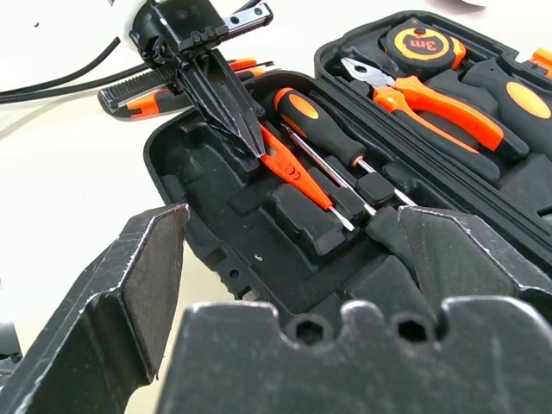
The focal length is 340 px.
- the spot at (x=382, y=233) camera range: 19.0 cm
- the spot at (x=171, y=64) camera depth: 21.7 cm
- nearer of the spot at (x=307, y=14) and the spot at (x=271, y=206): the spot at (x=271, y=206)
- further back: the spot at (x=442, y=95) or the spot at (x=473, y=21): the spot at (x=473, y=21)
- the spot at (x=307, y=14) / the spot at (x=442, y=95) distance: 18.6 cm
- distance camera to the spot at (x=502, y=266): 6.1 cm
